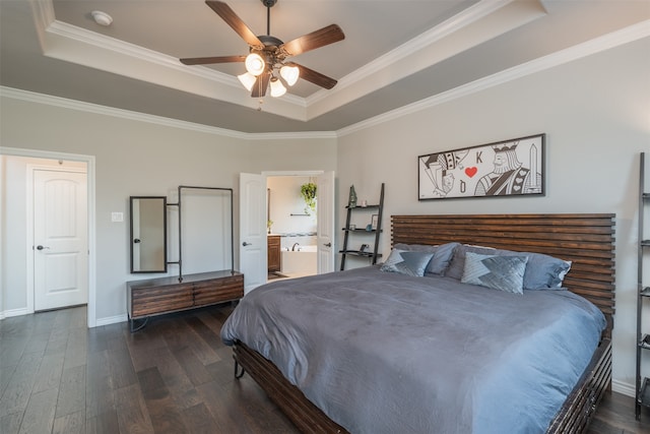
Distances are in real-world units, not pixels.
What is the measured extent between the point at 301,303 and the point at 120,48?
9.91ft

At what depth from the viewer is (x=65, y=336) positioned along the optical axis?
347cm

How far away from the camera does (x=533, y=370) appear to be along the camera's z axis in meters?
1.35

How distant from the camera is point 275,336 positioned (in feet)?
6.63

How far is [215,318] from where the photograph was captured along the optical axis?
161 inches

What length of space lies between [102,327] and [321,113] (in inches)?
154

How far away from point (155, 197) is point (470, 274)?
154 inches

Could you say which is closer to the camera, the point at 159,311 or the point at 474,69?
the point at 474,69

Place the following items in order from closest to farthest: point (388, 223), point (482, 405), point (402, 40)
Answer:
1. point (482, 405)
2. point (402, 40)
3. point (388, 223)

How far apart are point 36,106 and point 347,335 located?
172 inches

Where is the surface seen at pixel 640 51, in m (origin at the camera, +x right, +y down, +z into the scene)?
(2.38, -1.25, 2.33)

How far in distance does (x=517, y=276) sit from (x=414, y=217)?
1531 millimetres

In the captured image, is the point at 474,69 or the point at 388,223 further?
the point at 388,223

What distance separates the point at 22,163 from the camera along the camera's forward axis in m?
4.17

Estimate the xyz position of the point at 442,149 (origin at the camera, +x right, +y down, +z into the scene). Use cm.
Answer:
(138, -79, 363)

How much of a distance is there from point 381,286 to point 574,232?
1.66 metres

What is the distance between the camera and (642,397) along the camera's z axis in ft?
6.89

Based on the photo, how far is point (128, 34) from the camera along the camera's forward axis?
283cm

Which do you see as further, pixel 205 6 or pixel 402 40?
pixel 402 40

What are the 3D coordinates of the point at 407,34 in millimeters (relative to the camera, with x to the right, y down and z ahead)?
(764, -1688, 2844)

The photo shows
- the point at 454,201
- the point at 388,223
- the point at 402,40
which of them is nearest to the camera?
the point at 402,40

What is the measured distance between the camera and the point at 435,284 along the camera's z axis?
263cm

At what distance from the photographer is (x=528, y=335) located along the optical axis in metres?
1.53
